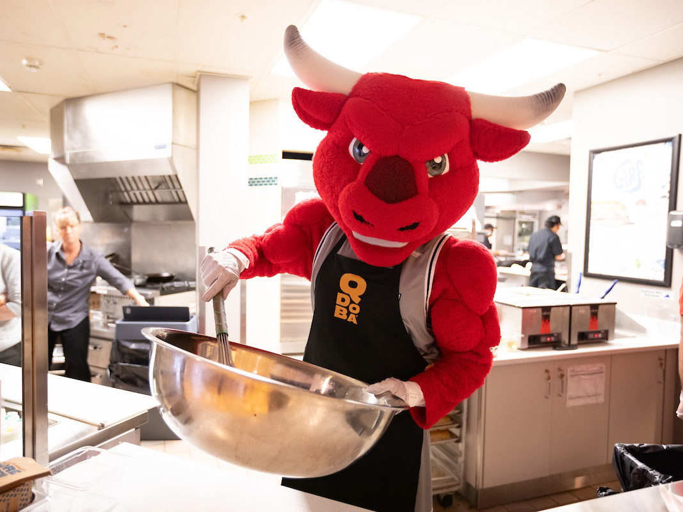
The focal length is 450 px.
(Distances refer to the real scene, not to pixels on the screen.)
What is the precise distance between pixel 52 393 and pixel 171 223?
3.88 m

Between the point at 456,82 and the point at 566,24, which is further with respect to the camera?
the point at 456,82

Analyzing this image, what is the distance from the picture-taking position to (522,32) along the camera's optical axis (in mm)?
2902

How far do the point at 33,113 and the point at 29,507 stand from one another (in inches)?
213

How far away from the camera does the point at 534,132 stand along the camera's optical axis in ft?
18.9

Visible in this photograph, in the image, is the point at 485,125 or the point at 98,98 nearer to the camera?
the point at 485,125

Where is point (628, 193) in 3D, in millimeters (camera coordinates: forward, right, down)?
(3613, 2248, -490)

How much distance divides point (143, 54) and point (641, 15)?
320 cm

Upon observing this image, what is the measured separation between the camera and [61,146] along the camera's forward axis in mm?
4469

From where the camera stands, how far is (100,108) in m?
4.19

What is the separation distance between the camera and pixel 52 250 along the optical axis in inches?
130

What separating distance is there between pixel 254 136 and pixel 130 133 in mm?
1143

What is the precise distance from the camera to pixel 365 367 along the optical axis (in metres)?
1.16

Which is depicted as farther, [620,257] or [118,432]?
[620,257]

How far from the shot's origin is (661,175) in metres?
3.37

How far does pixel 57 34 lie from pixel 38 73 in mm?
971

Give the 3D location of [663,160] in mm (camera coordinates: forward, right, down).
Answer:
(3334, 2324, -687)

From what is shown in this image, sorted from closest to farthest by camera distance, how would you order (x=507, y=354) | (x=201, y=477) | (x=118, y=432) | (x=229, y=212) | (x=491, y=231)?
(x=201, y=477) < (x=118, y=432) < (x=507, y=354) < (x=229, y=212) < (x=491, y=231)

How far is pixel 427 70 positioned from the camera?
3.61 m

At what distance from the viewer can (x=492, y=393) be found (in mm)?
2440

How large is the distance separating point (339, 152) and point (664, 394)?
293cm

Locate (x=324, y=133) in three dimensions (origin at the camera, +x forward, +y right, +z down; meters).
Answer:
(4.43, -0.17, -1.20)

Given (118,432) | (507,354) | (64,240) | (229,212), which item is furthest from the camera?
(229,212)
